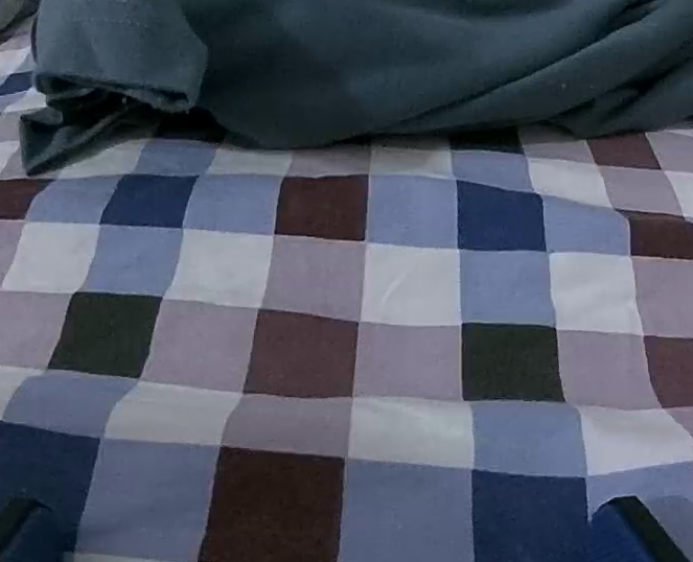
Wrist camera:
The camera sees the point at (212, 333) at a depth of 15.0 cm.
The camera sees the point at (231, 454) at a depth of 11.9 cm.
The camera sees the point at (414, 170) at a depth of 19.4 cm.
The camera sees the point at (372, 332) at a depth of 15.1 cm.
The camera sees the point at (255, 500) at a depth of 11.3 cm.
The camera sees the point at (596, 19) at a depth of 20.8 cm.
